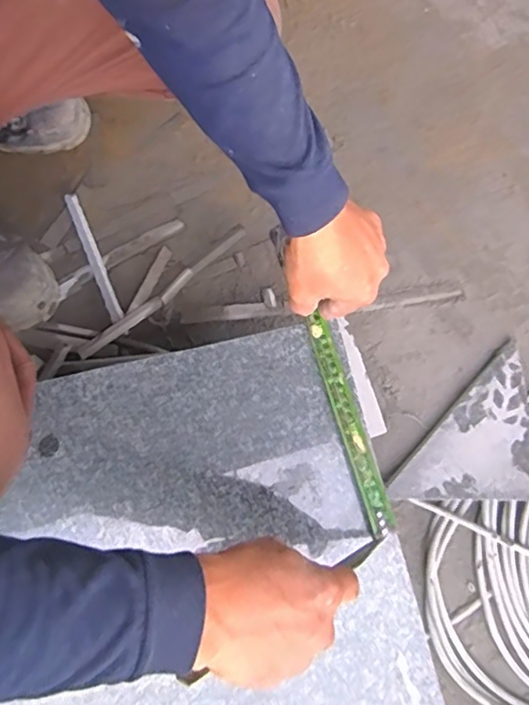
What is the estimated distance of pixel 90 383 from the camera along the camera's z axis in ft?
1.795

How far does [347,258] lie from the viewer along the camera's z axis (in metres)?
0.459

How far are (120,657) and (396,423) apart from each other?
1.692 feet

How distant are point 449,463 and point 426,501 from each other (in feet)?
0.185

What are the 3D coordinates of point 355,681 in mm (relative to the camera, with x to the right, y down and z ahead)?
(79, 289, 565)

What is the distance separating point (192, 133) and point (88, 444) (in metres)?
0.461

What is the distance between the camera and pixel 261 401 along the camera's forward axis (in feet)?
1.845

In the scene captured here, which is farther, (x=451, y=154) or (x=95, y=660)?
(x=451, y=154)

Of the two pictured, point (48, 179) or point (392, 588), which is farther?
point (48, 179)

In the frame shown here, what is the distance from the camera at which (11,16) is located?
406 mm

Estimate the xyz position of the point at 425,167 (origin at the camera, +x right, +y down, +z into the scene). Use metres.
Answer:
(0.232, -0.272, 0.788)

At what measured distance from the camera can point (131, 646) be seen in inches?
13.75

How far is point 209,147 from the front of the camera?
76.1 centimetres

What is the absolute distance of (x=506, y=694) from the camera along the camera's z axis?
2.590 ft

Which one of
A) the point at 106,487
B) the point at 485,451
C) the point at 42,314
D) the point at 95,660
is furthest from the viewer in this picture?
the point at 485,451

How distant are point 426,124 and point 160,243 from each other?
1.393ft

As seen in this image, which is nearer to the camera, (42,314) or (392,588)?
(392,588)

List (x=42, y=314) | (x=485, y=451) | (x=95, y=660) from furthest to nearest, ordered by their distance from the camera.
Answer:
(x=485, y=451) > (x=42, y=314) > (x=95, y=660)

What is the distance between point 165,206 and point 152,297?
0.132 m

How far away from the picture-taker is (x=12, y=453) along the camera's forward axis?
0.393 meters

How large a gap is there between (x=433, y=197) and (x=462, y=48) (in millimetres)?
247

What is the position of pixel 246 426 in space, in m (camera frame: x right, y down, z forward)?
(-0.019, 0.068, 0.561)

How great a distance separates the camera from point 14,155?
73.5 cm
